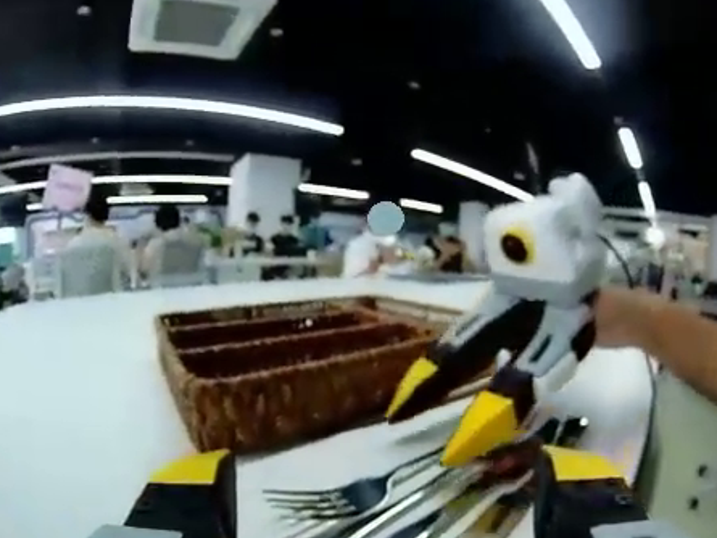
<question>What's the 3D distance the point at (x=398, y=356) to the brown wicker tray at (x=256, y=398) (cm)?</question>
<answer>12 centimeters.</answer>
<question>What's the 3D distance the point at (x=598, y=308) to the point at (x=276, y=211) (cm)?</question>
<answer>439 centimeters.</answer>
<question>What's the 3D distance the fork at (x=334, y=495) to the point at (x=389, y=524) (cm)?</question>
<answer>4 centimeters.</answer>
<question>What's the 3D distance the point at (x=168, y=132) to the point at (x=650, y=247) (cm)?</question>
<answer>705 centimeters.</answer>
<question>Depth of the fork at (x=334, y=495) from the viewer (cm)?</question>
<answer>15 centimeters.</answer>
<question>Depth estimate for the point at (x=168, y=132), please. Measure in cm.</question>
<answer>390 centimeters.</answer>
